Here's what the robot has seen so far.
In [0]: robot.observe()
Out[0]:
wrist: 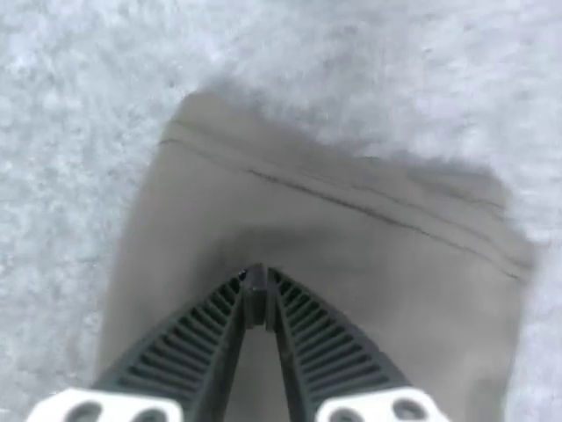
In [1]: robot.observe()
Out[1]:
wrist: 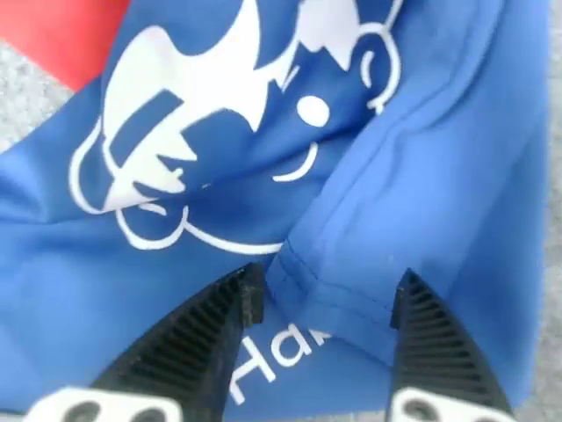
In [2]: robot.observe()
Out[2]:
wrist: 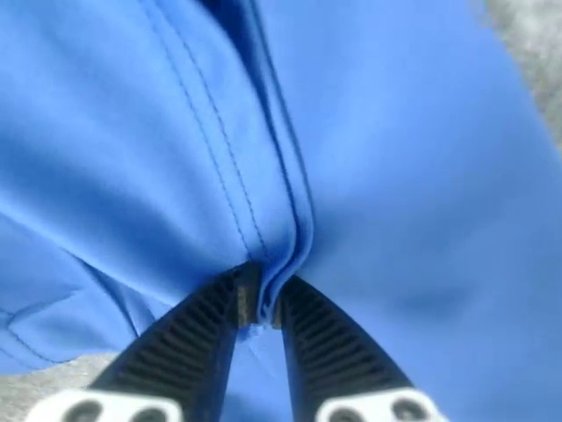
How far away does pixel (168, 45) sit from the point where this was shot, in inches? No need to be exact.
4 in

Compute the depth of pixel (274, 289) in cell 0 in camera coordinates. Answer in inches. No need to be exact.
5 in

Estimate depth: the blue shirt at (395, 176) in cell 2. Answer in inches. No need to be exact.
5 in

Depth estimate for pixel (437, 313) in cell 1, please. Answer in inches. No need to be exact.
4 in

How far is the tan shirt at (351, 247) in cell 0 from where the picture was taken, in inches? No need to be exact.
6 in

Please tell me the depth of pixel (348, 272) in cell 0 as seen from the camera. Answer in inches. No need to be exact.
6 in

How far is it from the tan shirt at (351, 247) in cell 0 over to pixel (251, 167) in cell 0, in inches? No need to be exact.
2 in

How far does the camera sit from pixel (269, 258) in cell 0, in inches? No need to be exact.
6 in

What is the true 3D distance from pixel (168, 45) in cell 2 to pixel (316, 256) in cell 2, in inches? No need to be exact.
3 in

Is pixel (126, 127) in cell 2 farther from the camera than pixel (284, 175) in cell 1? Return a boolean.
false

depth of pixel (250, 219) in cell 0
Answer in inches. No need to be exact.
6 in

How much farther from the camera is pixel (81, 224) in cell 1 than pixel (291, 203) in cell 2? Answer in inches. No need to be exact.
1 in

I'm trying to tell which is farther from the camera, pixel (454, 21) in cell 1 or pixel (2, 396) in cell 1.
pixel (2, 396) in cell 1

